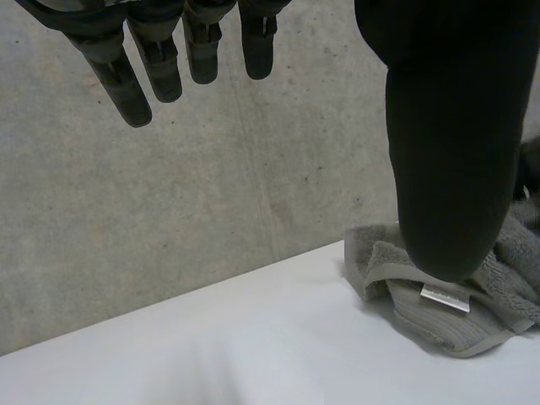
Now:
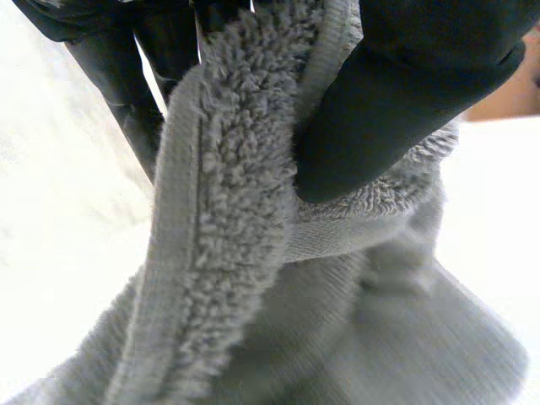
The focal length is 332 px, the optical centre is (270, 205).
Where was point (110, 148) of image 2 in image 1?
[258, 176]
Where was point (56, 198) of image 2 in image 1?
[208, 219]
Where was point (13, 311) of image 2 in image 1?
[167, 323]
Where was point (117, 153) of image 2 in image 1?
[264, 181]
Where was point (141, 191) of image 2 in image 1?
[280, 220]
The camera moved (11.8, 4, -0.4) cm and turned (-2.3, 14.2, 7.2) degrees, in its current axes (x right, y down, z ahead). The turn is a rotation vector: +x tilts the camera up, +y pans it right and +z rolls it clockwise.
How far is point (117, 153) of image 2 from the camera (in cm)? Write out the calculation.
In image 1: (264, 181)
Lens distortion: small
Without the rotation = (264, 181) rotated by (2.3, -14.2, -7.2) degrees = (176, 173)
Parallax in x = 176 − 117 = 59 px
Pixels from centre = 176 − 270 = -94 px
Depth = (focal length × move right − pixels from centre × move ahead) / parallax = (332 × 11.8 − (-94) × (-0.4)) / 59 = (3917.6 − 37.6) / 59 = 3880 / 59 = 65.8 cm
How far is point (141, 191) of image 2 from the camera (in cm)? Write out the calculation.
In image 1: (280, 220)
Lens distortion: small
Without the rotation = (280, 220) rotated by (2.3, -14.2, -7.2) degrees = (198, 211)
Parallax in x = 198 − 141 = 57 px
Pixels from centre = 198 − 270 = -72 px
Depth = (focal length × move right − pixels from centre × move ahead) / parallax = (332 × 11.8 − (-72) × (-0.4)) / 57 = (3917.6 − 28.8) / 57 = 3888.8 / 57 = 68.2 cm
